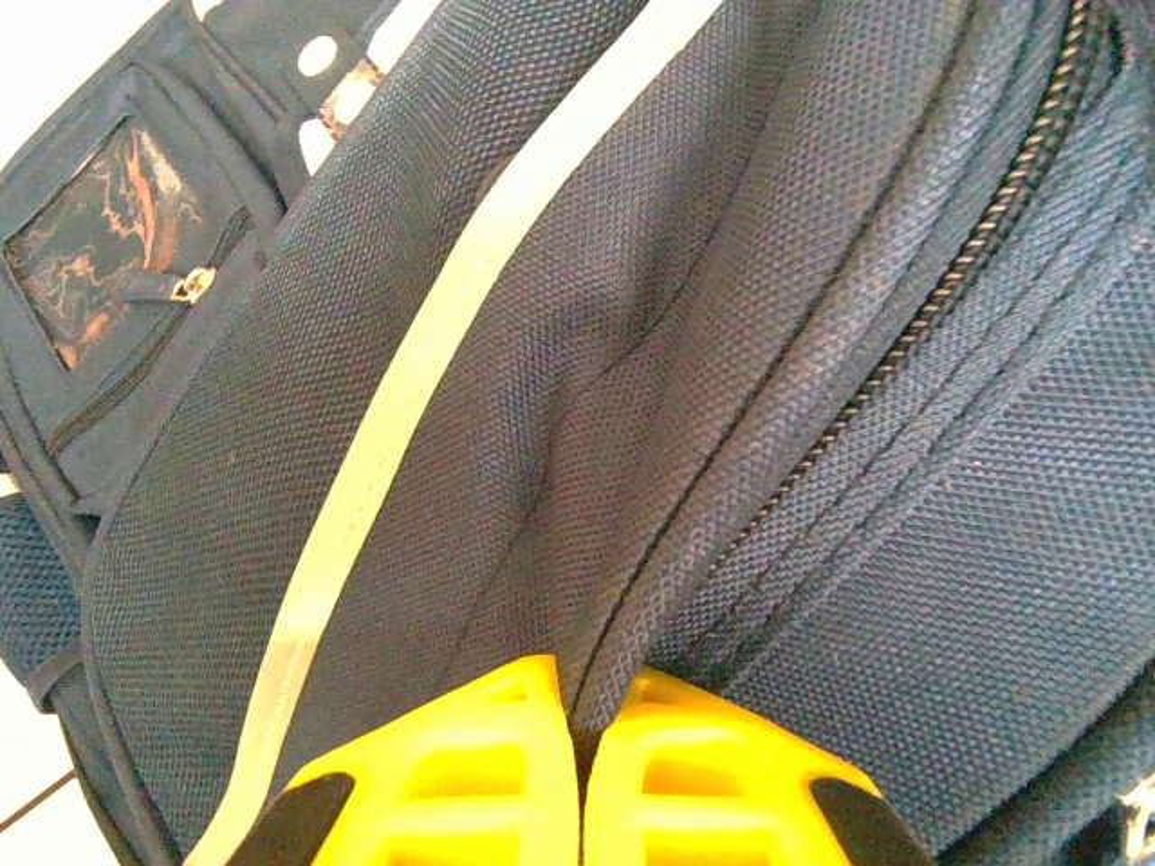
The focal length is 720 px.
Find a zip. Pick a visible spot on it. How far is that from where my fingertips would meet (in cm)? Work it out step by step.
Where the fingertips would meet: at (584, 697), depth: about 9.4 cm
Zip: at (186, 293), depth: about 23.3 cm
Forward = object depth - fingertip depth = 23.3 - 9.4 = 13.9 cm
Right of the fingertips: about -12.9 cm
Down from the fingertips: about -8.2 cm
Straight-line distance = sqrt(forward^2 + right^2 + down^2) = sqrt(13.9^2 + (-12.9)^2 + (-8.2)^2) = 20.7 cm
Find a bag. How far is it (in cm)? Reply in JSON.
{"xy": [699, 341], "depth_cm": 7.6}
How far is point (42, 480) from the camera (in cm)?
23.2
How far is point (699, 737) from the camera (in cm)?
7.1
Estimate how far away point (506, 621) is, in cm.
10.9
